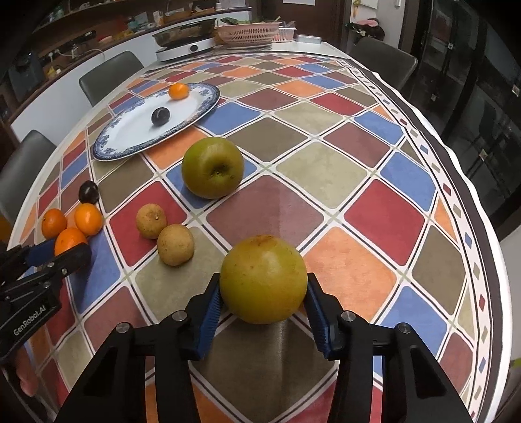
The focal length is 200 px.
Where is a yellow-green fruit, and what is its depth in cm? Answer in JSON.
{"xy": [263, 282], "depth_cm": 8.7}
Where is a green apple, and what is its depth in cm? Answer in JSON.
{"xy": [212, 168], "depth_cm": 13.1}
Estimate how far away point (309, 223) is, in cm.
14.8
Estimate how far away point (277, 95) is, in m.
0.261
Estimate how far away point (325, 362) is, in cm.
9.9
